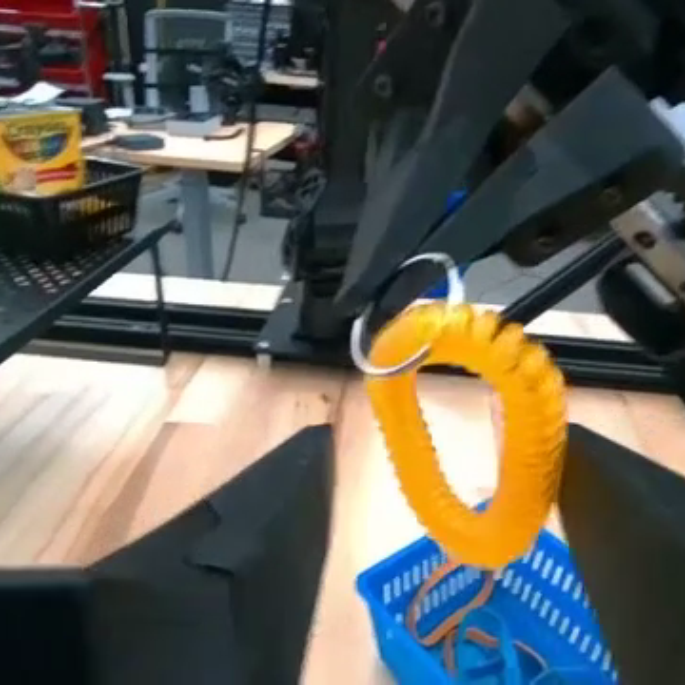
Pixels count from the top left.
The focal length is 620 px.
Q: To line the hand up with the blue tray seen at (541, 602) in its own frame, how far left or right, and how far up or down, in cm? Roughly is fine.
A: right by 8 cm, then down by 20 cm
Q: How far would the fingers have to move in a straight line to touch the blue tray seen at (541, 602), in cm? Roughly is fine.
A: about 29 cm
